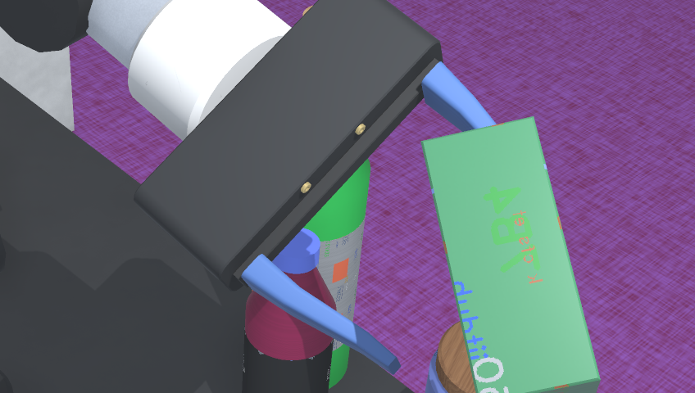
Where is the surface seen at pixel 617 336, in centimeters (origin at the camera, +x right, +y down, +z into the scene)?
(46.7, 24.3, 215.1)

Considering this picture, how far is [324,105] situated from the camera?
1.725ft

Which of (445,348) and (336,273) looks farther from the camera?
(336,273)

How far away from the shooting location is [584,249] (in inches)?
91.78

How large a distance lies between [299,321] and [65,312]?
26.7 centimetres

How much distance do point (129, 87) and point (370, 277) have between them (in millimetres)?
1686

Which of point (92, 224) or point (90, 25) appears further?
point (92, 224)

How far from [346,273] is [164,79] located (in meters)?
0.36

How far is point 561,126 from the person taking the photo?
2648mm

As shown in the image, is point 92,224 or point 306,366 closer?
point 306,366

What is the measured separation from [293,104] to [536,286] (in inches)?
6.14

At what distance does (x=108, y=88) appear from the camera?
262.1 cm

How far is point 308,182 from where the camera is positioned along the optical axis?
52.0 cm

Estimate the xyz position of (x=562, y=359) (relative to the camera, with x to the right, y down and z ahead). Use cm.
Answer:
(7.1, 5.4, 40.9)

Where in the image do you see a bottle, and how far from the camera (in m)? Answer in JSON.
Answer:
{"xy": [284, 338], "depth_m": 0.787}

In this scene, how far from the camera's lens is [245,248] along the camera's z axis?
1.686 feet

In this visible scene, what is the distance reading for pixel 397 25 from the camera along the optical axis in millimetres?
533

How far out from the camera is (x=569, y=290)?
1.365ft
